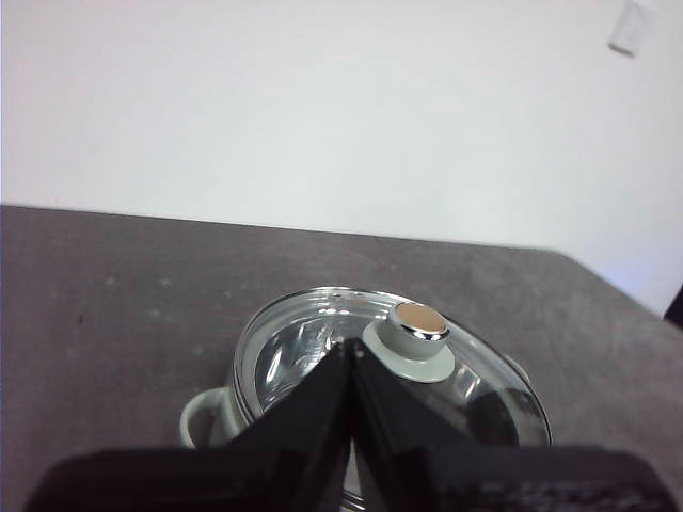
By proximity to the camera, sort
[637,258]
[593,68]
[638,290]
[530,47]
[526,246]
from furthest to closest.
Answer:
[638,290], [637,258], [526,246], [593,68], [530,47]

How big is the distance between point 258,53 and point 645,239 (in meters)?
1.14

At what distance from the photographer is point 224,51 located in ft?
2.35

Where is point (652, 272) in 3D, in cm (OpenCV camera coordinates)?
(88.4, 4.6, 142.3)

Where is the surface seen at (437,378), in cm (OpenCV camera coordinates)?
(5.8, 8.1, 32.4)

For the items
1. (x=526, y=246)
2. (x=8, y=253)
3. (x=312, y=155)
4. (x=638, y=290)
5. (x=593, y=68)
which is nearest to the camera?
(x=8, y=253)

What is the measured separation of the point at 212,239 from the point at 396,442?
742 mm

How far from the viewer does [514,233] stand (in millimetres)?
1130

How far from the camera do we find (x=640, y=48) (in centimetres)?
100.5

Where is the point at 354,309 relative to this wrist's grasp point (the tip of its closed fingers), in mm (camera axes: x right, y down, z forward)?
(5, 22, 316)

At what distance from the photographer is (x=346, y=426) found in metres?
0.11

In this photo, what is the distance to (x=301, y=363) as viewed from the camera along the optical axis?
0.42 metres

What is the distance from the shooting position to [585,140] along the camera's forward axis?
1.06 metres

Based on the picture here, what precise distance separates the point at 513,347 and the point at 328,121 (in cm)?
47.6

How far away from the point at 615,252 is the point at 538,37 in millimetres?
669

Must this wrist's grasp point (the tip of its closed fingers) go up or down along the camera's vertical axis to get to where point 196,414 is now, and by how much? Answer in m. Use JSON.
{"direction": "down", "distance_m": 0.076}

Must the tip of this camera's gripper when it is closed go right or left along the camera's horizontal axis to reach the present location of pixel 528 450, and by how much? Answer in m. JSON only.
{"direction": "right", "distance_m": 0.021}

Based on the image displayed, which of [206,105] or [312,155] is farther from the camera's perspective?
[312,155]

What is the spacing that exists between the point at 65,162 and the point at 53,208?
7.3 cm

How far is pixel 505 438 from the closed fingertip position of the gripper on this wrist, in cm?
30.3

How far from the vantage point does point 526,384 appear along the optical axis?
0.40m

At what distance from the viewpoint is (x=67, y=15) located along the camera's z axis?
62.3 centimetres

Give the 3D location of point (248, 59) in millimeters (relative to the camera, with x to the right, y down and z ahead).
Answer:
(-153, -298, 732)

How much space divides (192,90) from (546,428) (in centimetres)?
64.8

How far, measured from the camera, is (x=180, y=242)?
74.4 cm

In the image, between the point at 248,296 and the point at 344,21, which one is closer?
the point at 248,296
